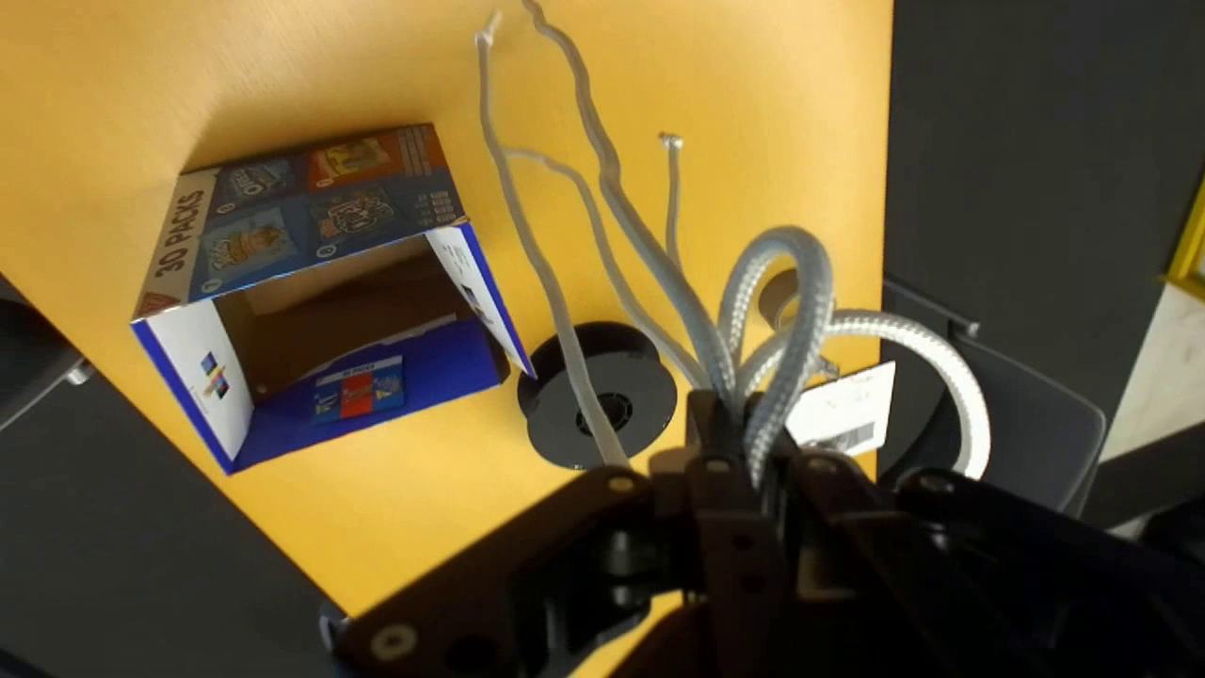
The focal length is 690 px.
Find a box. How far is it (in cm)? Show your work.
Pixel: (320, 207)
Endpoints: (143, 345), (475, 235)
Size in pixels = sqrt((475 - 143)^2 + (345 - 235)^2) = 350 px
Real size ≈ 24.7 cm
Distance from the camera = focal length * real size / size in pixels = 690 * 24.7 / 350 = 48.7 cm
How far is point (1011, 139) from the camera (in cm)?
198.0
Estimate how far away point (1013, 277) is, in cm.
230.5
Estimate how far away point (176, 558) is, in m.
2.037
